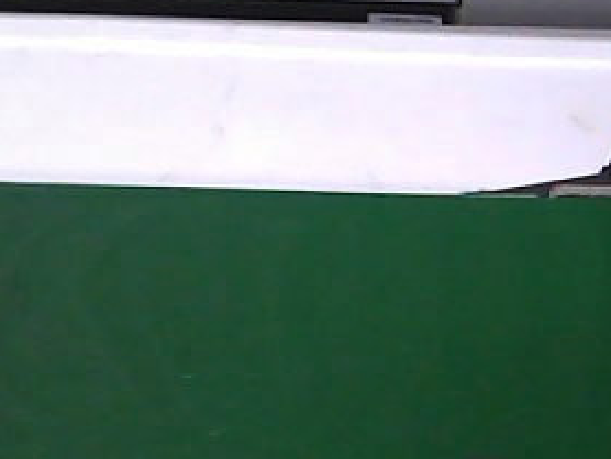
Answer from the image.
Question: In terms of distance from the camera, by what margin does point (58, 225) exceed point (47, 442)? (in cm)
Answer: 5.8 centimeters

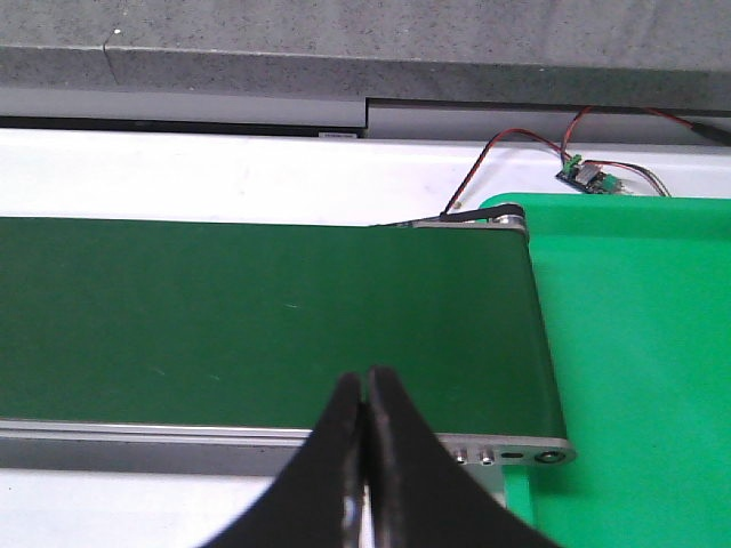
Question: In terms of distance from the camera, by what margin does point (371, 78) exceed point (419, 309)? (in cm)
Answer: 14.9 centimeters

